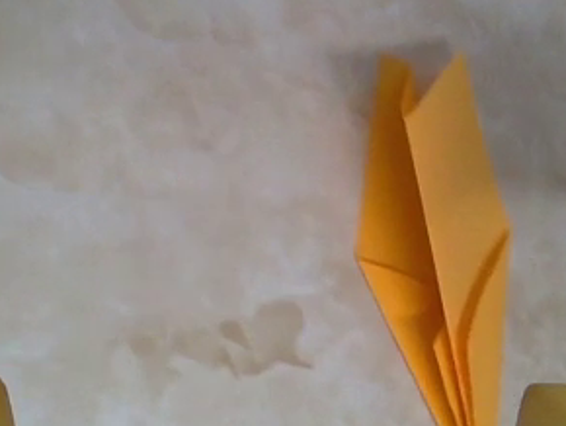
Q1. Depth to point column 215, row 157, please.
A. 188 millimeters B. 293 millimeters C. 456 millimeters
A1. B

Q2. Depth to point column 408, row 313, please.
A. 531 millimeters B. 221 millimeters C. 342 millimeters D. 823 millimeters
A2. C

Q3. Depth to point column 16, row 67, please.
A. 422 millimeters B. 248 millimeters
A3. B

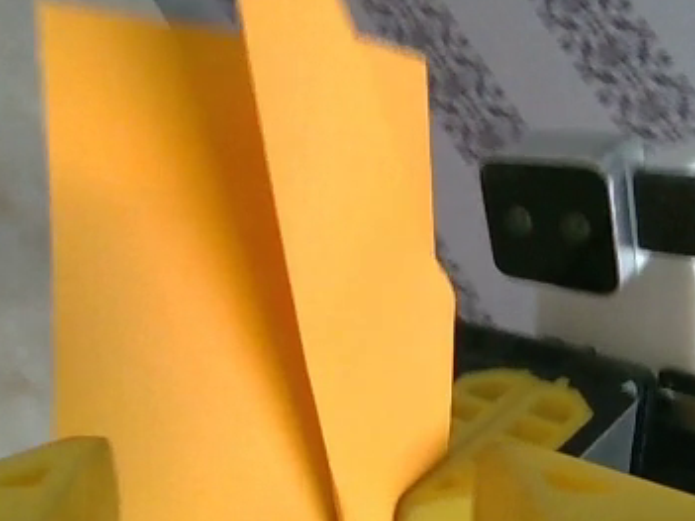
Q4. Depth to point column 426, row 500, please.
A. 102 millimeters B. 180 millimeters
A4. B

Q5. Depth to point column 88, row 379, please.
A. 68 millimeters B. 126 millimeters
A5. B

Q6. Depth to point column 76, row 397, please.
A. 125 millimeters B. 268 millimeters C. 574 millimeters
A6. A

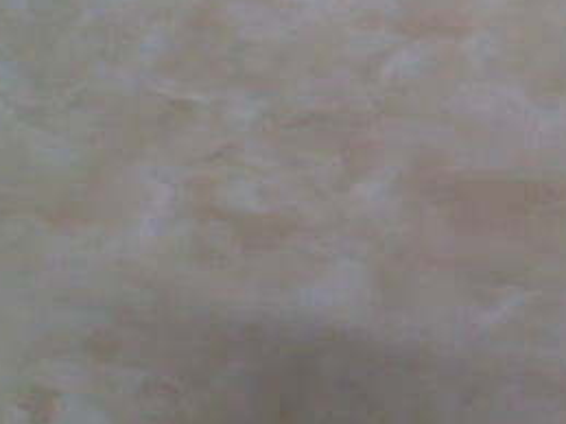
Q7. Depth to point column 315, row 193, please.
A. 834 millimeters B. 1432 millimeters C. 283 millimeters D. 486 millimeters
A7. C

Q8. Depth to point column 396, row 239, please.
A. 128 millimeters B. 561 millimeters C. 1172 millimeters D. 268 millimeters
A8. D

Q9. Depth to point column 553, row 189, please.
A. 127 millimeters B. 272 millimeters C. 28 millimeters D. 59 millimeters
A9. B

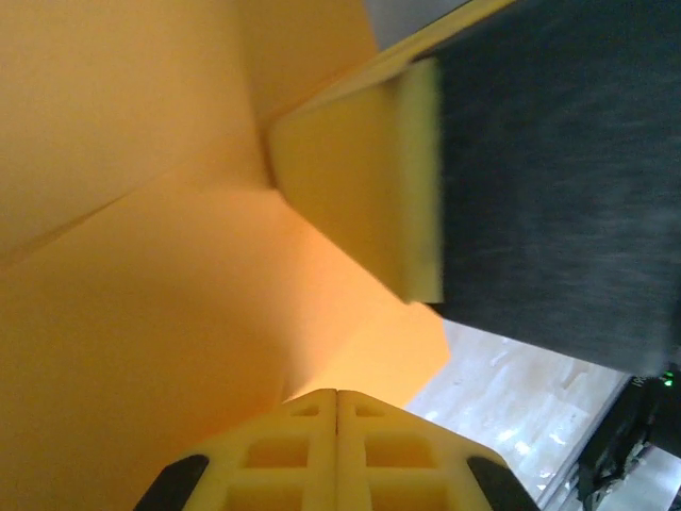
Q10. Depth to point column 554, row 428, please.
A. 436 millimeters B. 230 millimeters
A10. B

Q11. Depth to point column 200, row 294, please.
A. 170 millimeters B. 36 millimeters C. 79 millimeters
A11. C

Q12. Depth to point column 318, row 317, please.
A. 99 millimeters B. 27 millimeters C. 52 millimeters
A12. A

